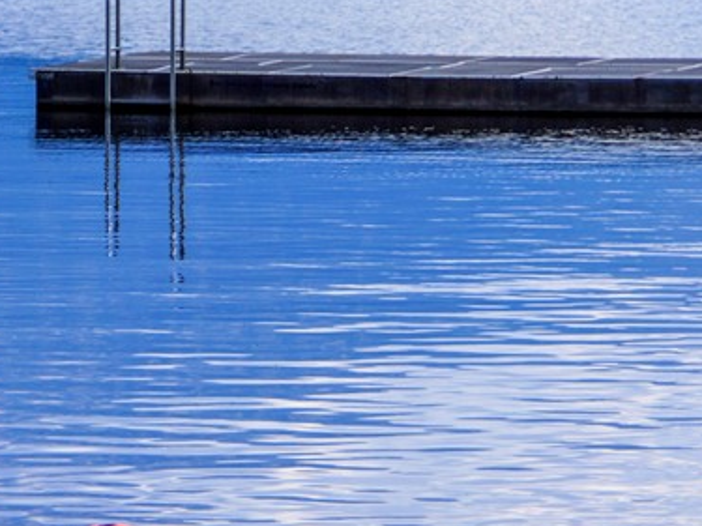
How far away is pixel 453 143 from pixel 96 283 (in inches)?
633

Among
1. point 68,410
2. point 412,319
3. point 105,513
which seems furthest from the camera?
point 412,319

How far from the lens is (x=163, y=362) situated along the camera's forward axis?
26.0m

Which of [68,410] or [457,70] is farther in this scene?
[457,70]

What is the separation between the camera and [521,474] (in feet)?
68.4

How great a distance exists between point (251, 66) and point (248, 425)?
100ft

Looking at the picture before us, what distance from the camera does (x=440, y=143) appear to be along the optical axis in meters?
47.2

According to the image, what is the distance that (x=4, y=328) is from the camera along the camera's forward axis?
27918 millimetres

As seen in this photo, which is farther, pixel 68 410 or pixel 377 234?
pixel 377 234

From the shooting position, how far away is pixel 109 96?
51.9m

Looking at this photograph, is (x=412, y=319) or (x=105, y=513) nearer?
(x=105, y=513)

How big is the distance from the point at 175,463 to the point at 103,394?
2.94 meters

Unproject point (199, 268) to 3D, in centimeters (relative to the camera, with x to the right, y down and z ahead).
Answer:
(-73, 3, 3224)

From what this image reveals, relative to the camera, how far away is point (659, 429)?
2266cm

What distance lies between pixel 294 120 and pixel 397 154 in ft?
18.0

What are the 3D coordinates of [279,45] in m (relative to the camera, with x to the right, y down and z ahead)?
(-0.78, -2.40, 74.06)

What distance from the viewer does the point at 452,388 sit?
80.2 feet

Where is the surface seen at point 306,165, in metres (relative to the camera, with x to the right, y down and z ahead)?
(-0.29, -0.63, 43.44)

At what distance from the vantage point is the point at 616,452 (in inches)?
856

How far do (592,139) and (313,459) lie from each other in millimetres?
26455

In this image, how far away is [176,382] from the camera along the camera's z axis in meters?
24.9

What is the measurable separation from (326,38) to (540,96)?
25.1 m

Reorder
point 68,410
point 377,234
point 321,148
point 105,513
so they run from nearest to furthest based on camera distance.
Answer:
point 105,513
point 68,410
point 377,234
point 321,148
